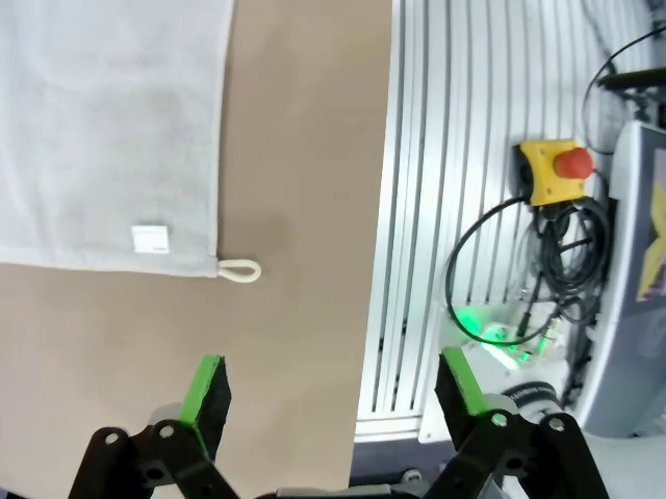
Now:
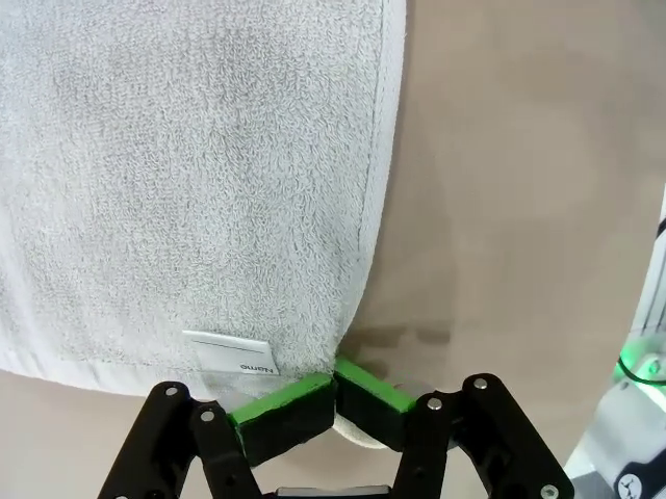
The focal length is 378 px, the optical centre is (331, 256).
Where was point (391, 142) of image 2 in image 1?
[217, 148]
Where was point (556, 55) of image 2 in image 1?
[296, 104]
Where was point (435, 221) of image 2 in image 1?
[236, 181]
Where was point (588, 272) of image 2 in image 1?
[326, 210]
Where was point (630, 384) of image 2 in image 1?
[475, 344]
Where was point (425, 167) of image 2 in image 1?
[230, 158]
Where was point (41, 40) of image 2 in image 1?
[80, 95]
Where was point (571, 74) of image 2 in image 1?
[305, 111]
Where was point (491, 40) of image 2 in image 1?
[262, 102]
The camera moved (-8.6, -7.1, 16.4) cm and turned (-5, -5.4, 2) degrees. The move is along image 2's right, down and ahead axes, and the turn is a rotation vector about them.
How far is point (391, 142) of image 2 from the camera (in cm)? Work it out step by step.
In image 1: (217, 148)
Lens distortion: too large to triangulate
Depth ≈ 11.5 cm
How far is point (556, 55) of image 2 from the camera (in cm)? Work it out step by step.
In image 1: (296, 104)
Lens distortion: too large to triangulate
Depth ≈ 10.3 cm
